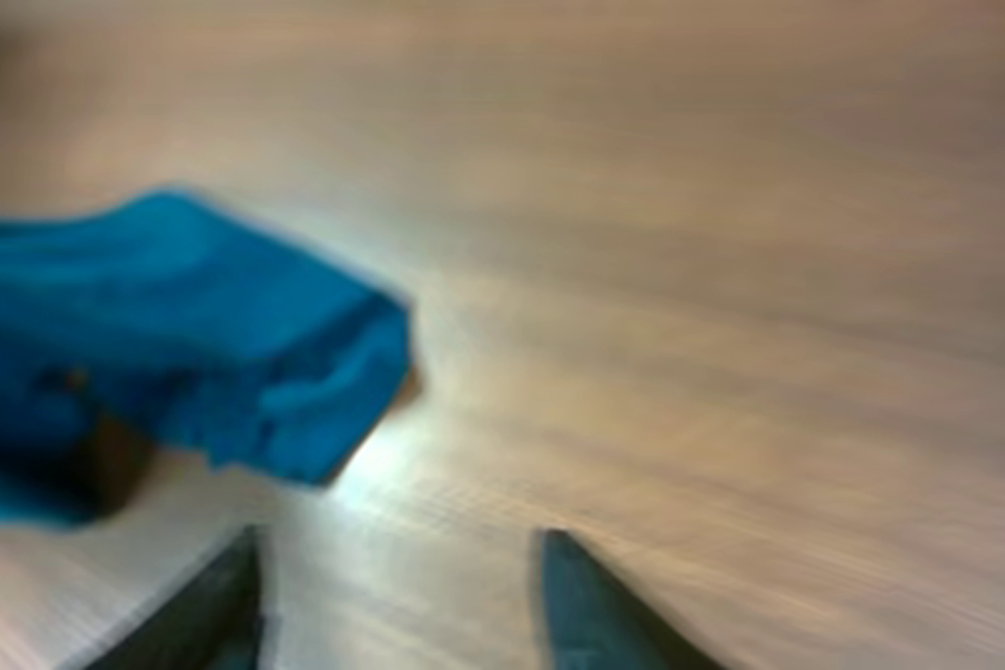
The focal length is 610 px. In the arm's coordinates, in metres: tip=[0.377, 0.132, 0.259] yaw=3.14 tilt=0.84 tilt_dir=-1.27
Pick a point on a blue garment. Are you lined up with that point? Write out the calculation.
Blue garment: at (239, 347)
Going straight down, the gripper lands at: (576, 560)
Error right in the picture ≈ -0.226 m
Error up in the picture ≈ 0.146 m
Picture right, in the arm's axes = (cos(yaw), sin(yaw)) = (cos(3.14), sin(3.14)) = (-1.000, 0.002)
Picture up, in the arm's axes = (-sin(yaw), cos(yaw)) = (-0.002, -1.000)
Move = error right × picture right + error up × picture up = -0.226 × (-1.000, 0.002) + 0.146 × (-0.002, -1.000) = (0.226, -0.146) m
Target = tip + move = (0.377, 0.132) + (0.226, -0.146) = (0.603, -0.014) m
Distance to move = √(0.226² + (-0.146)²) = 0.269 m
Lined up (within 0.02 m)? 0.269 ≥ 0.02, so no
